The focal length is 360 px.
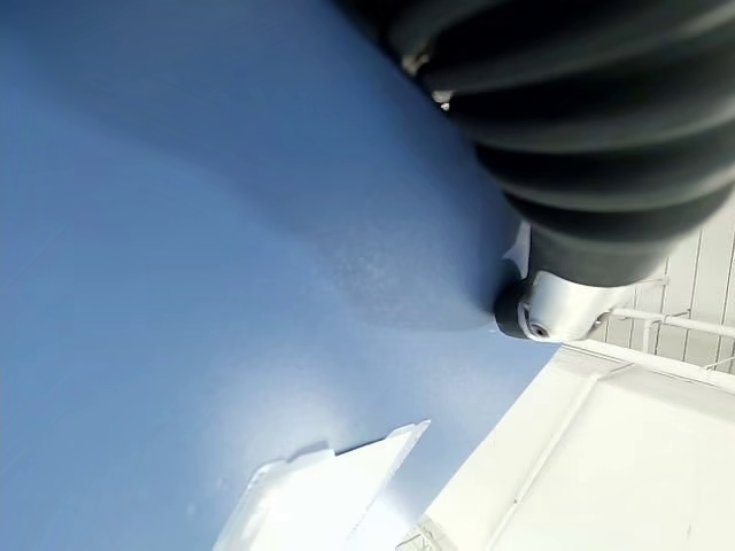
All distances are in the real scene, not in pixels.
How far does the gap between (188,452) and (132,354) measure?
29 mm

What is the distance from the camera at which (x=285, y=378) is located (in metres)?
0.083

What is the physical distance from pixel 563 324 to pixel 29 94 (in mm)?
102

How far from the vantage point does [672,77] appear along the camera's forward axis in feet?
0.145

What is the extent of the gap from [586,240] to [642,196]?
0.038 ft

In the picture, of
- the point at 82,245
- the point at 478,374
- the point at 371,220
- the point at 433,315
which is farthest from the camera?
the point at 478,374

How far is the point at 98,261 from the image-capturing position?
0.171ft

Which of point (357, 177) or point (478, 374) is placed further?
point (478, 374)

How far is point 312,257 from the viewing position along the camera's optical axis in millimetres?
72

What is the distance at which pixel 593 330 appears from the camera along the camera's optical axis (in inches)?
3.50

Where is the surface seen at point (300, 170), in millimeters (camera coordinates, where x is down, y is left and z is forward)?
(-22, 13, 63)

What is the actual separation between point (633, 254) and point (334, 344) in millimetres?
64

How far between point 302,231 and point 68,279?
0.036m

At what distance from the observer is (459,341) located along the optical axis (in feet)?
0.380

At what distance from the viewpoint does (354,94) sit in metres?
0.062

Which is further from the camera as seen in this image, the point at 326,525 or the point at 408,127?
the point at 326,525

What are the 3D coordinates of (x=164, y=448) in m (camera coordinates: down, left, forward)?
(0.031, 0.042, 0.073)

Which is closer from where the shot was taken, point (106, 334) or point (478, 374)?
point (106, 334)

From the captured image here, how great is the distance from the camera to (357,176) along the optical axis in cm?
6.9

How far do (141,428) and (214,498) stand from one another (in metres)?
0.034

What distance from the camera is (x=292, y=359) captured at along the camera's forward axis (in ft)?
0.270

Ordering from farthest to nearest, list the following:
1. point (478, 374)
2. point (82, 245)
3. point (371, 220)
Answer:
point (478, 374)
point (371, 220)
point (82, 245)

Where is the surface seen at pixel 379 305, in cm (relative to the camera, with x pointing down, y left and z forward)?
(0.3, -0.1, 9.2)
